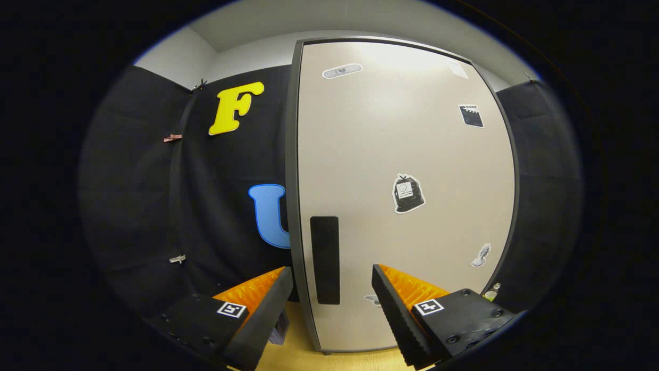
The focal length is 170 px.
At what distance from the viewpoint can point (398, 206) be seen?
19.7cm

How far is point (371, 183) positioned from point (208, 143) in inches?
31.71

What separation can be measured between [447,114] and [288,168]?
239 mm

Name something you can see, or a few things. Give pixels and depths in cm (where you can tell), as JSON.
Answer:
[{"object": "shoe cabinet", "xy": [407, 156], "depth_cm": 19.5}, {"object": "black vertical handle", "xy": [325, 260]}, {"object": "light wooden floor", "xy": [317, 363]}]

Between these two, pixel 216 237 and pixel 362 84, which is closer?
pixel 362 84

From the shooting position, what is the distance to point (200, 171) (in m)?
0.65

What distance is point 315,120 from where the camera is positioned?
210 mm

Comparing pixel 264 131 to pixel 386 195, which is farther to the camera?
pixel 264 131

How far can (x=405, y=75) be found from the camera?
191 mm

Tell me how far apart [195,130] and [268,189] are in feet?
1.82

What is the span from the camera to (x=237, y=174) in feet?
2.20

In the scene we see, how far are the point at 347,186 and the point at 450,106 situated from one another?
0.21 meters

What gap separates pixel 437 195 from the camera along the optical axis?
0.626 feet

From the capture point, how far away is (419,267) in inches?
7.60

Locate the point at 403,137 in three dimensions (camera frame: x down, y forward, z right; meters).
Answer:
(-0.069, 0.196, 0.091)

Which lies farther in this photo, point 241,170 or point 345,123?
point 241,170

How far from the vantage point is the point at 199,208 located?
64.4cm

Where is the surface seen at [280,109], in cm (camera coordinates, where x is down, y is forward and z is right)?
(-37.3, 66.3, -21.0)
